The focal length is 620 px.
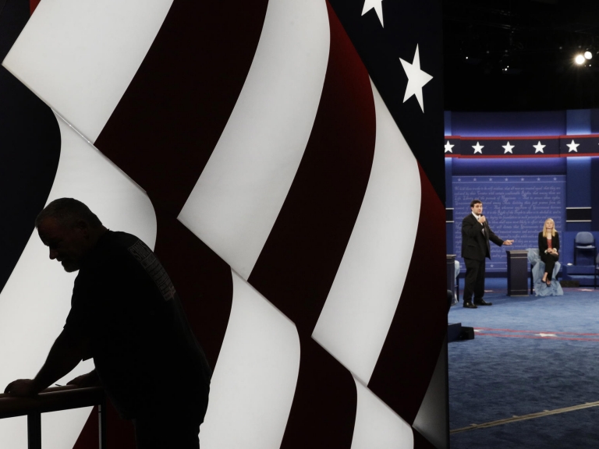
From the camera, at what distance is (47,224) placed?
1491mm

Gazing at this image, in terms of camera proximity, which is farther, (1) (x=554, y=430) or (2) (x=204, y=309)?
(1) (x=554, y=430)

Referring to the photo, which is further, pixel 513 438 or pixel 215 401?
pixel 513 438

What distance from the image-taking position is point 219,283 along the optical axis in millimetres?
2250

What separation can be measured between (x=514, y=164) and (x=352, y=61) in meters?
11.8

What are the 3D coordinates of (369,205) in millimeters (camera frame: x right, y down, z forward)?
(309, -85, 2748)

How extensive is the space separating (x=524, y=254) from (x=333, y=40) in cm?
834

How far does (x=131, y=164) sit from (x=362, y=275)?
1159 millimetres

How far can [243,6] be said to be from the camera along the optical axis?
7.51ft

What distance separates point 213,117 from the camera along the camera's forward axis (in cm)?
220

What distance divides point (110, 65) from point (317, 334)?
131 centimetres

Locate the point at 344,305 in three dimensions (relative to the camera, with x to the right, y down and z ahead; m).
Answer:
(0.19, 0.35, 2.65)

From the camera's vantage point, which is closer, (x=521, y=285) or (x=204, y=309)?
(x=204, y=309)

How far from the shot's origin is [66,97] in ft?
6.40

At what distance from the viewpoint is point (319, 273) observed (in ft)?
8.35

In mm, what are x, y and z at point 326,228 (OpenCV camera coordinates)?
(111, 15, 2558)

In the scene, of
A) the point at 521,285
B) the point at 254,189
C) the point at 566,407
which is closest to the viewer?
the point at 254,189

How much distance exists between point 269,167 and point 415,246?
3.12ft

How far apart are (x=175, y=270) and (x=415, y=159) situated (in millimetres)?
1377

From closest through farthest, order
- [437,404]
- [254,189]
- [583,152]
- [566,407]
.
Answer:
[254,189], [437,404], [566,407], [583,152]

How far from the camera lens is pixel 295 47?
96.1 inches

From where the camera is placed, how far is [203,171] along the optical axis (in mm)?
2198

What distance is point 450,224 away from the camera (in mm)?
13268
